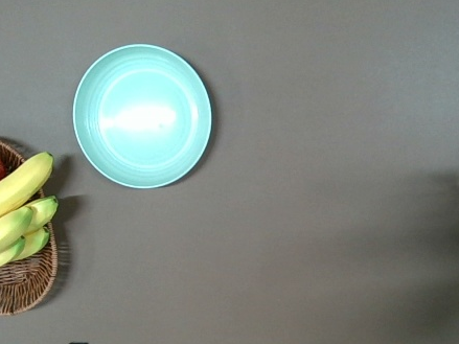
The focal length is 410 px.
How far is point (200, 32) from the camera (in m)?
0.567
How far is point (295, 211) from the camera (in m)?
0.605
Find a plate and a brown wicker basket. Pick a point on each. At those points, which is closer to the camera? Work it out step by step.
Plate: at (142, 106), depth: about 58.4 cm
Brown wicker basket: at (7, 290), depth: about 64.5 cm
Depths: 58.4 < 64.5
Closer: plate
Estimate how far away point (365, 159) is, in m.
0.585
